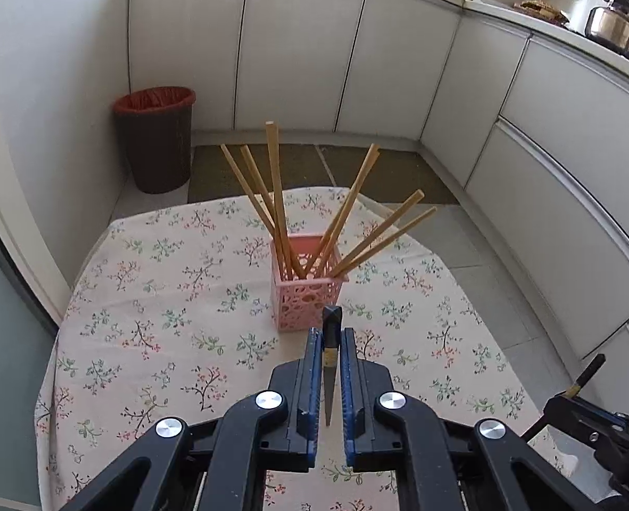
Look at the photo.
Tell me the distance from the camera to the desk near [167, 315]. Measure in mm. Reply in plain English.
The estimated depth of the desk near [167, 315] from the camera is 382 millimeters.
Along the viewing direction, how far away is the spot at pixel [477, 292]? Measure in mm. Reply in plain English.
The spot at pixel [477, 292] appears at a camera distance of 850 millimeters.
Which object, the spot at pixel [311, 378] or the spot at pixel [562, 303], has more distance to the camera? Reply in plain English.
Of the spot at pixel [311, 378] and the spot at pixel [562, 303], the one farther from the camera is the spot at pixel [562, 303].
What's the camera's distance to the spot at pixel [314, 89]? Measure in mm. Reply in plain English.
The camera depth at the spot at pixel [314, 89] is 1079 millimeters.
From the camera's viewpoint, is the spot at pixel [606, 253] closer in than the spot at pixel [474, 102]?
Yes
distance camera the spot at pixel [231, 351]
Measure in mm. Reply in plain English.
The camera depth at the spot at pixel [231, 351] is 363 millimeters.
